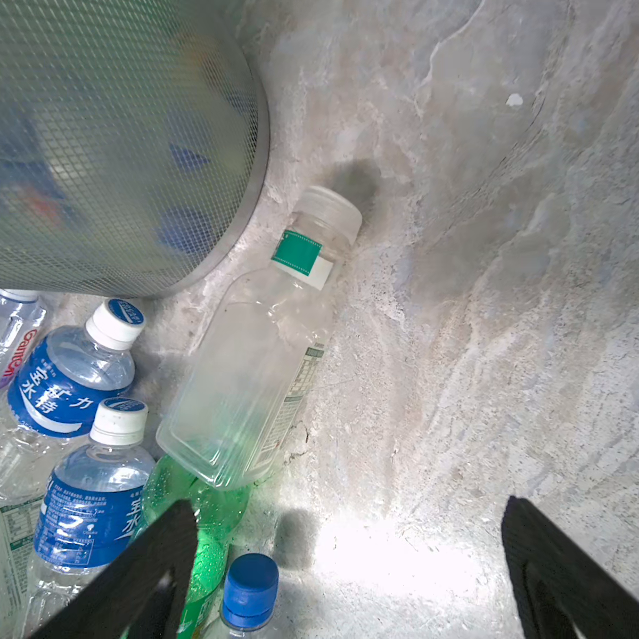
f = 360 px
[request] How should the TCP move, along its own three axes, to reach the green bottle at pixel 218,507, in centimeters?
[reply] The gripper should go 7.2 cm left, 9.9 cm down and 7.7 cm forward.
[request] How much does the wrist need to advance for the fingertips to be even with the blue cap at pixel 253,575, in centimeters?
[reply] 5.9 cm forward.
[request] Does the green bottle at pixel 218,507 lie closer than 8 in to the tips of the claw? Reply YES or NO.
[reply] YES
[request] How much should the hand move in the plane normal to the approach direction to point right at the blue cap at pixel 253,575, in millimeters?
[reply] The sideways and vertical offset from the gripper's axis to the blue cap at pixel 253,575 is 52 mm left and 130 mm down.
